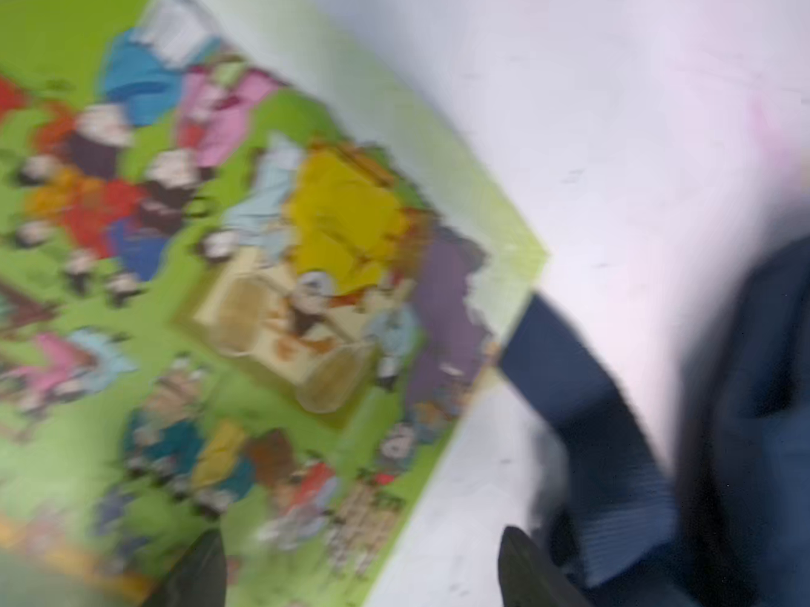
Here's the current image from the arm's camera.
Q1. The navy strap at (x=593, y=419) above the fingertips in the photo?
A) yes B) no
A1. A

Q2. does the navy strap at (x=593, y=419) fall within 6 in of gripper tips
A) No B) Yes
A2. B

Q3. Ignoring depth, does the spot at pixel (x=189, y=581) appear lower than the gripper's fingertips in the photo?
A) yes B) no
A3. A

